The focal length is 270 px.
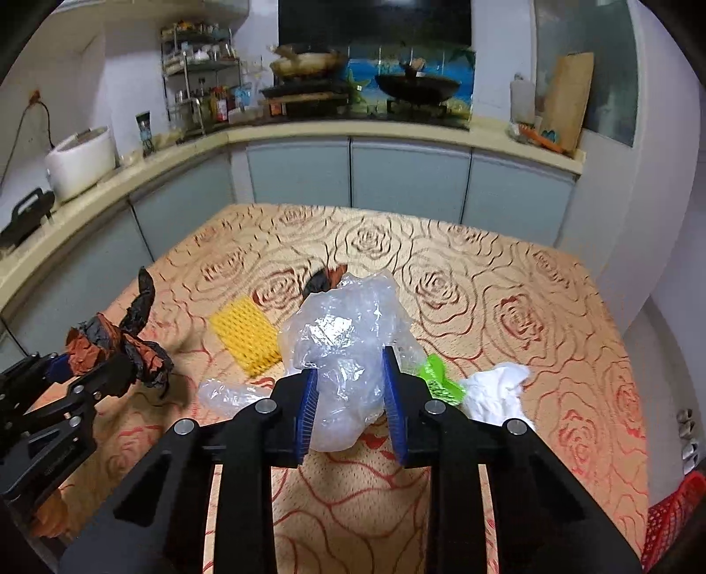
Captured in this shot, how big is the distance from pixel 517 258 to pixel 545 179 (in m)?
0.56

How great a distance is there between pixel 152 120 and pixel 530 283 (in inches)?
51.53

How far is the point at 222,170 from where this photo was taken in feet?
2.62

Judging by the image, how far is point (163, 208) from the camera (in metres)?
0.58

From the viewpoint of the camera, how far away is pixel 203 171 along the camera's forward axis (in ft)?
2.31

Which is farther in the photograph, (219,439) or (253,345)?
(253,345)

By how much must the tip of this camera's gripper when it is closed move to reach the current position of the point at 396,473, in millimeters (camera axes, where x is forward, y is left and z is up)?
(14, -28, -81)

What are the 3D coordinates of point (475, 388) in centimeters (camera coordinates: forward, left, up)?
(15.8, -8.2, -6.5)

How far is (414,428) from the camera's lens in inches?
2.75

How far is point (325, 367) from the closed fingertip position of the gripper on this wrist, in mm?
21

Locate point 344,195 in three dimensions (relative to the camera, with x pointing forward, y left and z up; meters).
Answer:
(0.832, 0.021, 0.302)

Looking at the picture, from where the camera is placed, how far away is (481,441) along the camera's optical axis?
63mm

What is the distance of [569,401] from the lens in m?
0.16

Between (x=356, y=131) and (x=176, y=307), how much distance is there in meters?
0.68

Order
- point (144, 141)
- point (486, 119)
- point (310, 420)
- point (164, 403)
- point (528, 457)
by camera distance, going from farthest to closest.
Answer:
1. point (486, 119)
2. point (144, 141)
3. point (164, 403)
4. point (310, 420)
5. point (528, 457)

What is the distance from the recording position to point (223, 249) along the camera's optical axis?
1.158 ft

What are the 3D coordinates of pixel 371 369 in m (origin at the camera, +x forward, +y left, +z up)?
(0.117, -0.009, -0.035)

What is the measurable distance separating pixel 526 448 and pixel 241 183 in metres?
1.03

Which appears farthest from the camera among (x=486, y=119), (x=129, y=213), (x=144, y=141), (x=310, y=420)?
(x=486, y=119)

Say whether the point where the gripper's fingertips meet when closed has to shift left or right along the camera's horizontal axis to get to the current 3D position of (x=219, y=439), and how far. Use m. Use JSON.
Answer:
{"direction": "left", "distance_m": 0.040}

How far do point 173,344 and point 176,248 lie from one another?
0.21m

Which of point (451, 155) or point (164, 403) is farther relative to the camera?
point (451, 155)

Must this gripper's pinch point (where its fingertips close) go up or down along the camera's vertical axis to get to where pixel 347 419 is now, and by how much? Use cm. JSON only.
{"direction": "down", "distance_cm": 2.3}

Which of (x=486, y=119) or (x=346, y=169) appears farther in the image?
(x=486, y=119)

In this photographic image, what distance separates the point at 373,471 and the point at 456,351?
122 mm

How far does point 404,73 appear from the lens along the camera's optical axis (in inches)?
24.33

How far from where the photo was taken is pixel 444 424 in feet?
0.22
